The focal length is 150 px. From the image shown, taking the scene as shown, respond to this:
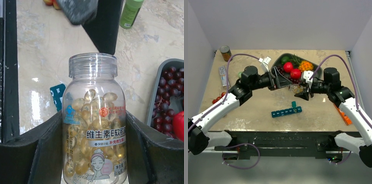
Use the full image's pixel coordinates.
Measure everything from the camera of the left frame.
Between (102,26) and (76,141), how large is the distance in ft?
0.372

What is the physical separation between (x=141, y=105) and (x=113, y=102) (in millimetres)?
342

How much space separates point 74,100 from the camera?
0.105 meters

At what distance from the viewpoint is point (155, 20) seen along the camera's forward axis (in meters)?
0.551

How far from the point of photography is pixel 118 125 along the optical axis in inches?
4.13

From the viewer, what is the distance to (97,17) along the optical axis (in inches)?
6.00

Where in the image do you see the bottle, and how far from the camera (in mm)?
(95, 126), 98 mm

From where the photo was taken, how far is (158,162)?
0.060 metres

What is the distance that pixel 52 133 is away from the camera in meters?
0.091

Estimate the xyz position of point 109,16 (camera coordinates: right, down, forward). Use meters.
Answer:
(0.018, -0.075, 0.150)

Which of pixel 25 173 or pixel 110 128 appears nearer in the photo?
pixel 25 173

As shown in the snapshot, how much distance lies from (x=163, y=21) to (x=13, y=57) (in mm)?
534

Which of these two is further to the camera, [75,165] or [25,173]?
[75,165]

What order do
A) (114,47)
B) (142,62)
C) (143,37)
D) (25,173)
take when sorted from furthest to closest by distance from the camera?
(143,37)
(142,62)
(114,47)
(25,173)

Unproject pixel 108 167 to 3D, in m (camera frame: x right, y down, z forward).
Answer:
(0.011, 0.050, 0.097)

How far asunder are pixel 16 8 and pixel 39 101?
13.56 inches

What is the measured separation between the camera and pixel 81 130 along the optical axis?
3.93 inches

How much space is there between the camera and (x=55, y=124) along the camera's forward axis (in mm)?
102
